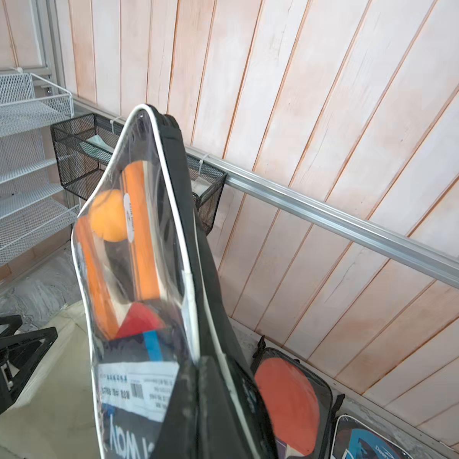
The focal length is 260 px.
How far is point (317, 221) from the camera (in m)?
0.461
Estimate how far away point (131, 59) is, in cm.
50.2
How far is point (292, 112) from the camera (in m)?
0.423
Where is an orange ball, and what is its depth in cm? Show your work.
Pixel: (111, 233)
Edges: (104, 190), (110, 241)
Size in the image = sqrt((110 - 104)**2 + (241 - 190)**2) = 51 px
Actual size ~ 3.2 cm
Distance = focal length * actual size / size in the image = 260 * 3.2 / 51 = 16.3 cm
